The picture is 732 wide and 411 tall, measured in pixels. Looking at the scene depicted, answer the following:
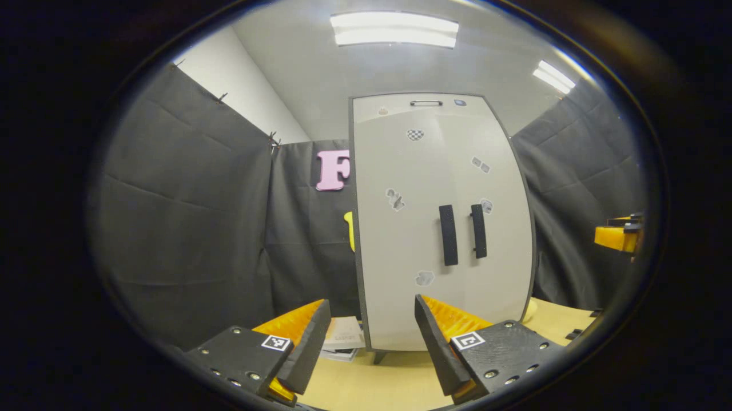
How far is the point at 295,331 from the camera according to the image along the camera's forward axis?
3.07 inches

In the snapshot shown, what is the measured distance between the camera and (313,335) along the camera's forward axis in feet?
0.266

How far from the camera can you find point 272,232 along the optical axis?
0.537m

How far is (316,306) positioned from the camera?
0.384ft

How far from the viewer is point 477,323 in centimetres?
7.2

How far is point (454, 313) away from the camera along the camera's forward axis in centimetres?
9.2

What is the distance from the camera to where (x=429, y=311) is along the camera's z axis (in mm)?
102

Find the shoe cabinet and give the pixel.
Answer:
(443, 222)

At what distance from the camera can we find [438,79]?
1.578 ft
